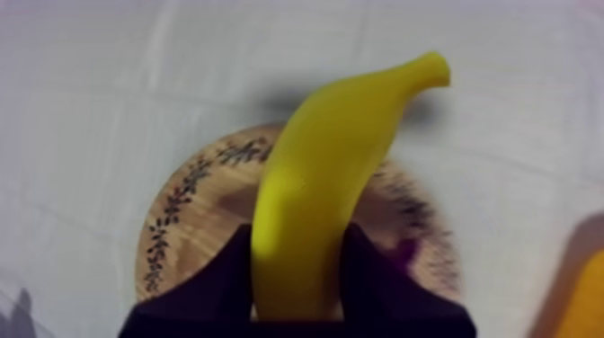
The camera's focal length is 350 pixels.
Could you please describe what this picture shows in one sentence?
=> A dark gripper holds a yellow banana above a round, wooden-looking plate or board with a dark leafy pattern around its rim, on a pale surface.
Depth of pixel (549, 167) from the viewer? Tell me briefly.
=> Somewhere near 27 cm.
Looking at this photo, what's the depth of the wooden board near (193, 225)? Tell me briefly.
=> Close to 31 cm.
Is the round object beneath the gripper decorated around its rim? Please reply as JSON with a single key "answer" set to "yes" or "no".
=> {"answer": "yes"}
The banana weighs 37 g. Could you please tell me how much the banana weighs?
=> 37 g
